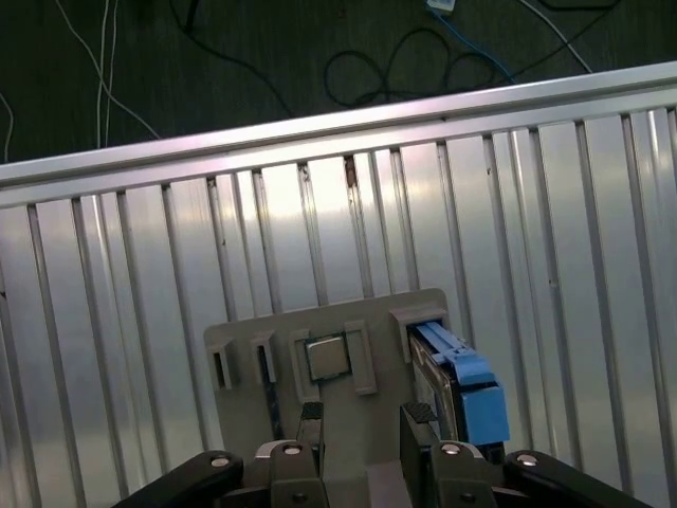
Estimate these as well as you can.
### Does the camera see the spot at pixel (205, 245) at a greater distance than the spot at pixel (63, 95)?
Nope

### Guess how far the spot at pixel (428, 120) is from the lens.
14.3 inches

### I want to know how far the spot at pixel (245, 328) is from the camera.
13.9 inches

### How far is the spot at pixel (44, 130) from where the picture was taken?
47.3 inches

### How far away from the viewer does the spot at pixel (657, 236) sit?
14.1 inches

### Report the depth value at the spot at pixel (478, 118).
14.0 inches

### Judging from the image, how far is the spot at pixel (44, 130) from the spot at pixel (478, 118)?
51.6 inches

### Checking: how far is the spot at pixel (657, 236) from the spot at pixel (428, 120)?
8.7 inches

